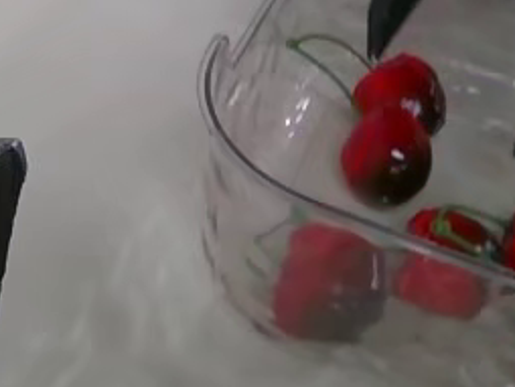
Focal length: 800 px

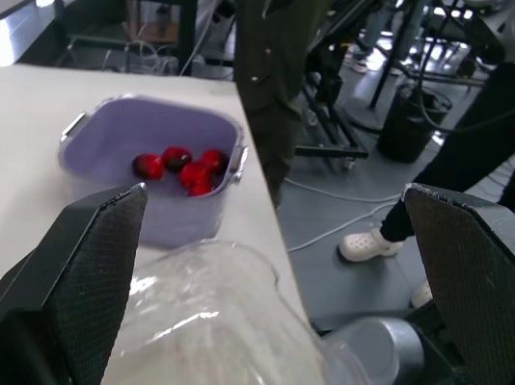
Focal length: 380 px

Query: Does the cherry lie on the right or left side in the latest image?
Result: Left
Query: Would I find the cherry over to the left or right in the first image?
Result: Right
